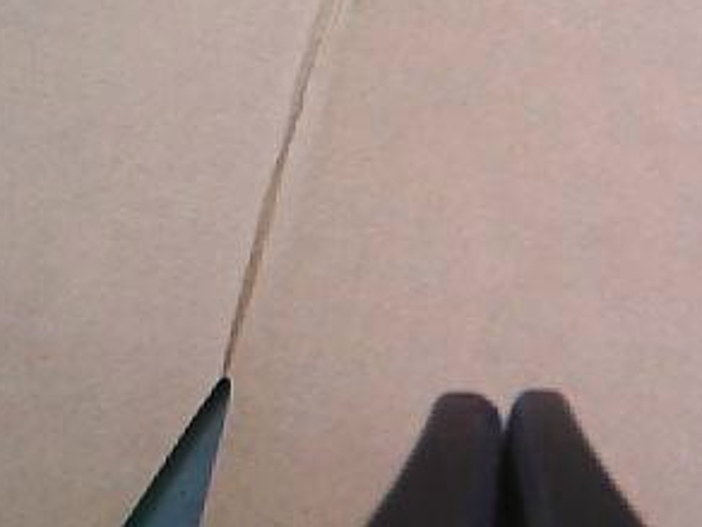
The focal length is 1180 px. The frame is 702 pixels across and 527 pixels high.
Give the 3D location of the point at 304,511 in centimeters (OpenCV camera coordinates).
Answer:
(-0.8, 4.4, 22.1)

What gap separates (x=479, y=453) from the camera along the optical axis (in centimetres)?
10.4

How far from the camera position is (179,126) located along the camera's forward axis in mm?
237

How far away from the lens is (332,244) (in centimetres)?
23.1

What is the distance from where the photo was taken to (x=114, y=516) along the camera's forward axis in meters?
0.223

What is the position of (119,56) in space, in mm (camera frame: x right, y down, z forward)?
(-46, -41, 241)

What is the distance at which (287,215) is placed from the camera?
233 mm

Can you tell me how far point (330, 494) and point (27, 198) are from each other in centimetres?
8.0

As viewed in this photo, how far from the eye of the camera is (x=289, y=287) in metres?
0.230

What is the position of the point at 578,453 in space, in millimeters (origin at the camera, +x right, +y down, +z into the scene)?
(20, 17, 105)

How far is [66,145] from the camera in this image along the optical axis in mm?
237

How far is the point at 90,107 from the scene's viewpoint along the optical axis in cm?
23.9

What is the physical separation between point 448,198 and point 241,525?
0.071 meters

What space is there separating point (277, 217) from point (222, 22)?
0.042 metres

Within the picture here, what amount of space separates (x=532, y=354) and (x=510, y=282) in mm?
14

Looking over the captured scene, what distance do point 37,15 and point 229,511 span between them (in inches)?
4.11

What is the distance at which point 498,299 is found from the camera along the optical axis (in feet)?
0.747
